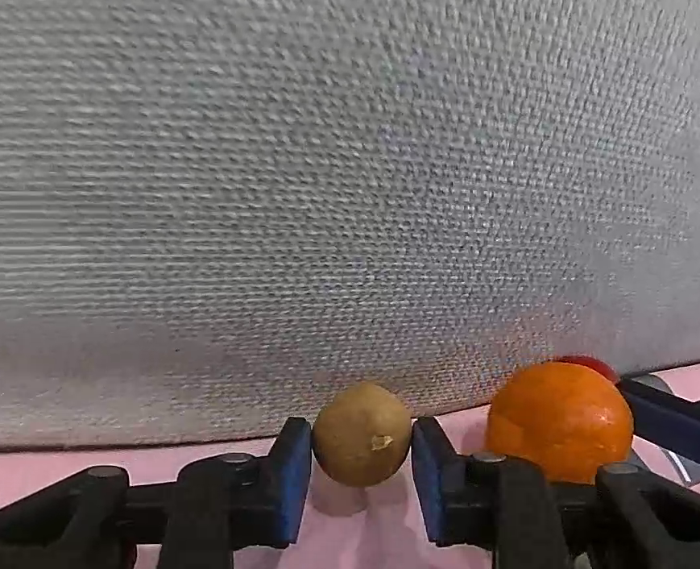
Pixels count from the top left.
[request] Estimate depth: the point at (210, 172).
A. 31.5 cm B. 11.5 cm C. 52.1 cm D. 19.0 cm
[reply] B
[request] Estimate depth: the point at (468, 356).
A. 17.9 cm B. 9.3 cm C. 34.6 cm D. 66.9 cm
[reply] A
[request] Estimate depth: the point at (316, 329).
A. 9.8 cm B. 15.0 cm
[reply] B
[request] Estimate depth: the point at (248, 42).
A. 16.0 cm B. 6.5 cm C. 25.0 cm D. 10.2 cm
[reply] D
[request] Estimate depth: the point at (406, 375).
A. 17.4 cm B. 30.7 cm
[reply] A
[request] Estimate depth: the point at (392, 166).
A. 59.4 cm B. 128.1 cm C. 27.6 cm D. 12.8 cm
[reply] D
